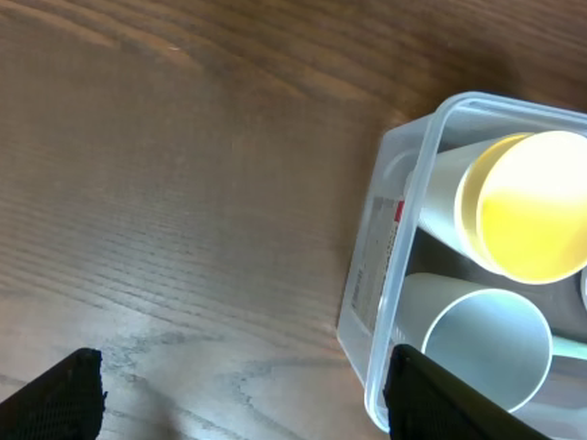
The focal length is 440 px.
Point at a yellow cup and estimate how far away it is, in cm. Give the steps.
Location: (539, 200)
Edges: (533, 134), (546, 282)
Span in pixels = √((546 − 533)² + (282 − 134)²) = 149 px
Real span ≈ 7.7 cm
Depth = focal length × real span / span in pixels = 440 × 7.7 / 149 = 22.7 cm
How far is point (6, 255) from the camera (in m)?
0.309
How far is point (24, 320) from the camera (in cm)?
31.5
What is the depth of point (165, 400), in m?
0.329
